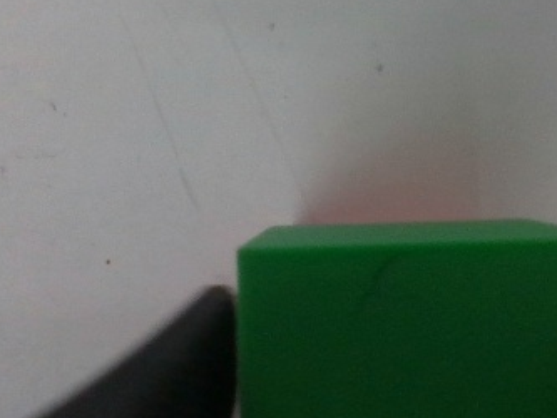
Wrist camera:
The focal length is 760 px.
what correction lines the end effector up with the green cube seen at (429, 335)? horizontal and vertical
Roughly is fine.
Just 1 millimetre right and 11 millimetres up.
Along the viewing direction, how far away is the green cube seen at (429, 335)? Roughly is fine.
It's about 102 millimetres away.
